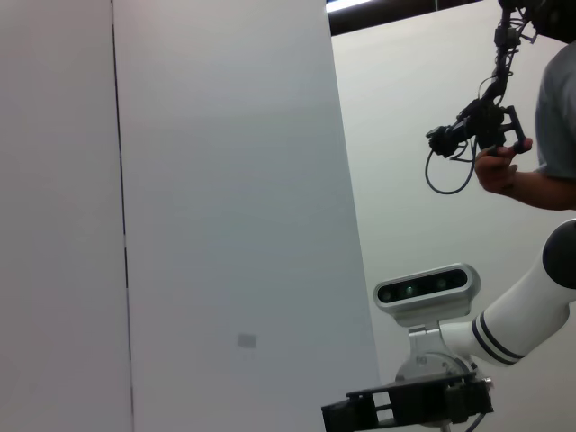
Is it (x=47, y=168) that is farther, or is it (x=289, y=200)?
(x=289, y=200)

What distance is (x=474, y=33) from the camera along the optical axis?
86.44 inches

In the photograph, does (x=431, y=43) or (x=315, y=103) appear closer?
(x=315, y=103)

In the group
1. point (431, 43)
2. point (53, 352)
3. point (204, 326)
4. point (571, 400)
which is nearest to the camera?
point (53, 352)

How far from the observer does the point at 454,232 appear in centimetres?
201.3

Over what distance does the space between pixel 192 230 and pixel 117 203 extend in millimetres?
149

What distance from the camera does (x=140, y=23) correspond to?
44.11 inches

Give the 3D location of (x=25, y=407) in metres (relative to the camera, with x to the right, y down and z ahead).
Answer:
(-0.326, 0.240, 0.704)

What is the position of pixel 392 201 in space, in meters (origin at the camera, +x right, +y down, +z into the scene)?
(0.417, -0.067, 2.067)

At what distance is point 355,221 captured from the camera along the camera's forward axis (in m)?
0.989

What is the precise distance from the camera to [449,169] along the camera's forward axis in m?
2.127

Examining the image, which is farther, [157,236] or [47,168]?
[157,236]

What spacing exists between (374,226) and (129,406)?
1.304m

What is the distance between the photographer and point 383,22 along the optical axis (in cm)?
240.6

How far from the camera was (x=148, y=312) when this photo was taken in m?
0.975

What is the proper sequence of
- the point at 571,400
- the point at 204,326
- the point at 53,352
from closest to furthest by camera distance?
the point at 53,352 < the point at 204,326 < the point at 571,400

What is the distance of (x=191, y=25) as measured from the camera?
1108 millimetres

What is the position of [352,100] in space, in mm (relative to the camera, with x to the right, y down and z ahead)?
(279, -472, 2182)

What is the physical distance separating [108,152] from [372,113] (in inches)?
53.07

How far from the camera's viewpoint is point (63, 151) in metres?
0.896

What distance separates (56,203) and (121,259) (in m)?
0.188

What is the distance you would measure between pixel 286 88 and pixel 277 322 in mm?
445

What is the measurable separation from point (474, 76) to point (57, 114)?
5.636ft
